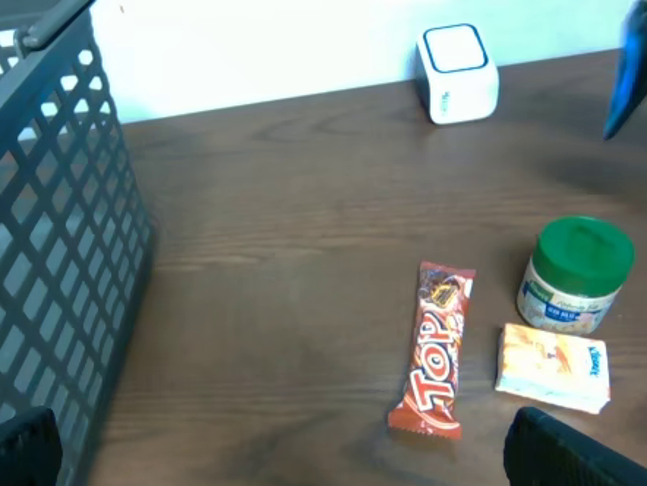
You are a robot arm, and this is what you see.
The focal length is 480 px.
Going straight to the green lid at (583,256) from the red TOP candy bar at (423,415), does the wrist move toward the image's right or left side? right
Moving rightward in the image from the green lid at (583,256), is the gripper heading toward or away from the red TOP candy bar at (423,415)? away from
